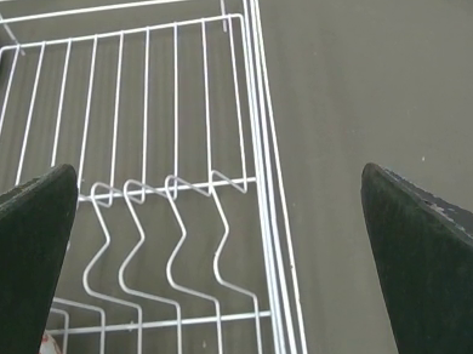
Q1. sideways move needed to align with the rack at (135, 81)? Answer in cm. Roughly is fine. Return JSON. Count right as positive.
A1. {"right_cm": -10}

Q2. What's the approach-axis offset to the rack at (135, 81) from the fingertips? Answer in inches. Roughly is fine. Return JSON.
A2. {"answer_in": 11}

